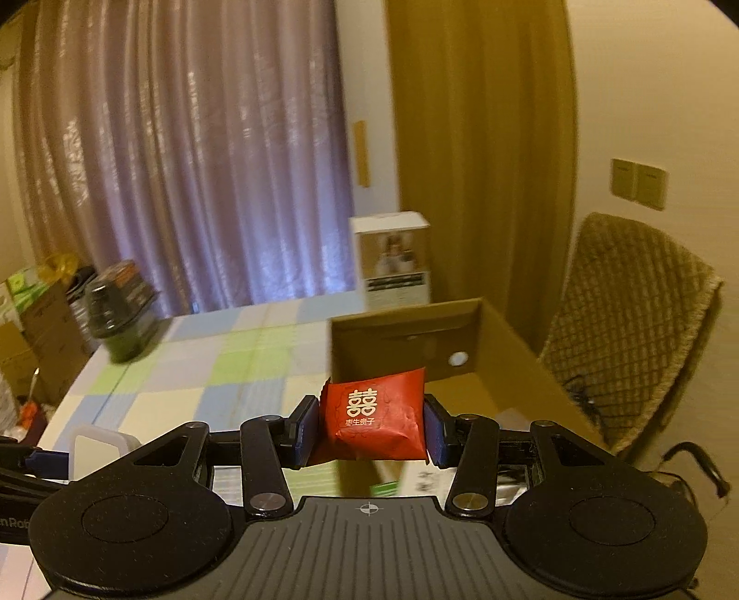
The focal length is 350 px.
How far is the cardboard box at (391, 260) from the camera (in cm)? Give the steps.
Real size ~ 13.6 cm
Opposite edges: (354, 264), (428, 257)
Size in the image = sqrt((428 - 354)**2 + (264 - 257)**2) = 74 px
Distance from the camera = focal length * real size / size in the image = 350 * 13.6 / 74 = 64.3 cm
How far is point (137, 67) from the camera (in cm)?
95.4
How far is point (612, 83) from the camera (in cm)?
51.0
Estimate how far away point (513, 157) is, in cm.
71.2
